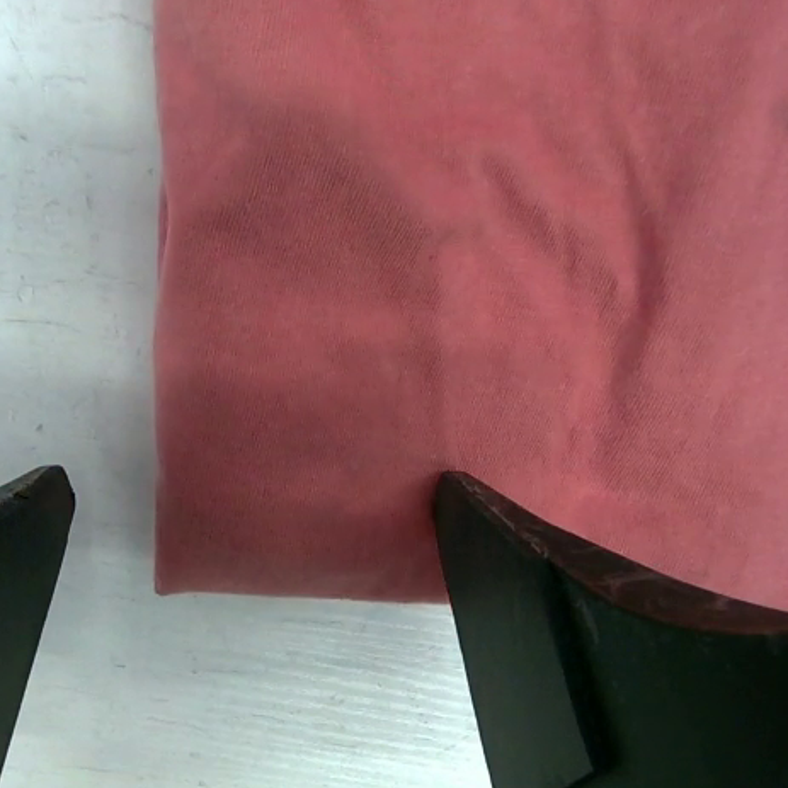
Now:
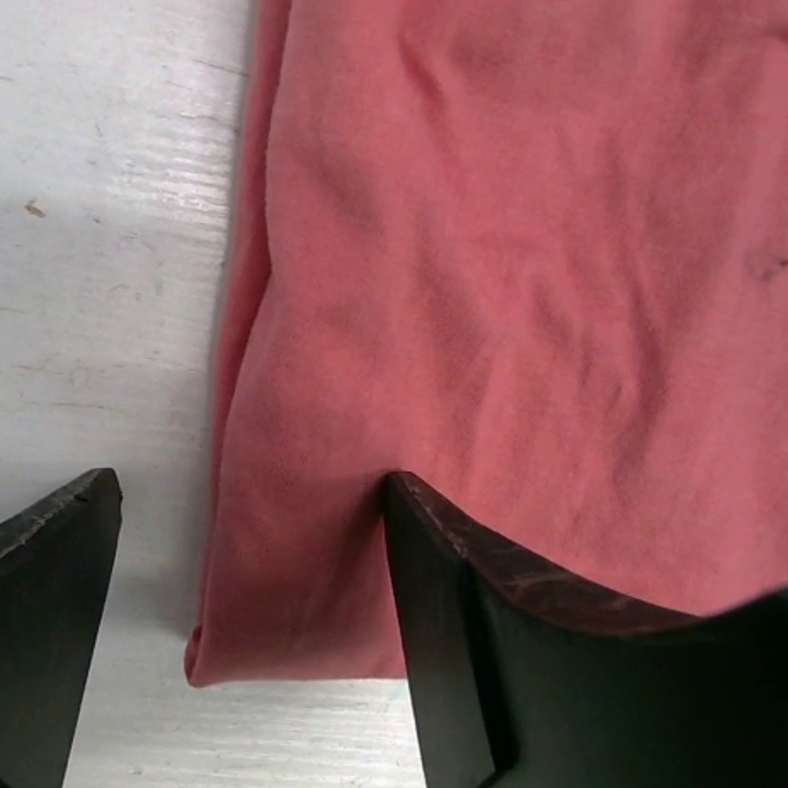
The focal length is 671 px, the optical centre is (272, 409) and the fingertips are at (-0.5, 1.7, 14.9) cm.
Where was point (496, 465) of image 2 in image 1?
[472, 379]
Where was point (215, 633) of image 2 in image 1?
[176, 556]
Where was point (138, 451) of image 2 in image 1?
[88, 365]
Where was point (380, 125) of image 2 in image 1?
[275, 7]
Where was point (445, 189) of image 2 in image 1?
[363, 68]
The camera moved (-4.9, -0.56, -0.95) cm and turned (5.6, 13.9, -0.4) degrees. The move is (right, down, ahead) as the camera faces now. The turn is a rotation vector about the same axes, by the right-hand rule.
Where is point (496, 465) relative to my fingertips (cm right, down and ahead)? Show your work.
Match in image 1: (472, 379)
Lens distortion: small
With the camera's turn undone = (472, 379) rotated by (-5.6, -13.9, 0.4) degrees = (304, 446)
Shift in x = 304 − 496 = -192 px
Pixels from centre = 304 − 272 = 32 px
Depth = (focal length × move right − pixels from centre × move ahead) ÷ shift = (671 × (-4.9) − 32 × (-0.95)) ÷ (-192) = (-3287.9 − (-30.4)) ÷ (-192) = -3257.5 ÷ (-192) = 17.0 cm
Right of the camera = (x − centre x) × depth ÷ focal length = (496 − 272) × 17.0 ÷ 671 = 5.7 cm
Down from the camera = (y − centre y) × depth ÷ focal length = (465 − 409) × 17.0 ÷ 671 = 1.4 cm
Offset = (right, down, depth) − fingertips = (5.7, 1.4, 17.0) − (-0.5, 1.7, 14.9) = (6.2, -0.3, 2.1) cm
Between the fingers? no
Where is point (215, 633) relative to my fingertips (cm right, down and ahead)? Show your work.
Match in image 1: (176, 556)
Lens distortion: small
With the camera's turn undone = (176, 556) rotated by (-5.6, -13.9, 0.4) degrees = (-7, 638)
Shift in x = -7 − 215 = -222 px
Pixels from centre = -7 − 272 = -279 px
Depth = (focal length × move right − pixels from centre × move ahead) ÷ shift = (671 × (-4.9) − (-279) × (-0.95)) ÷ (-222) = (-3287.9 − 265.05) ÷ (-222) = -3552.95 ÷ (-222) = 16.0 cm
Right of the camera = (x − centre x) × depth ÷ focal length = (215 − 272) × 16.0 ÷ 671 = -1.4 cm
Down from the camera = (y − centre y) × depth ÷ focal length = (633 − 409) × 16.0 ÷ 671 = 5.3 cm
Offset = (right, down, depth) − fingertips = (-1.4, 5.3, 16.0) − (-0.5, 1.7, 14.9) = (-0.9, 3.6, 1.1) cm
Between the fingers? no
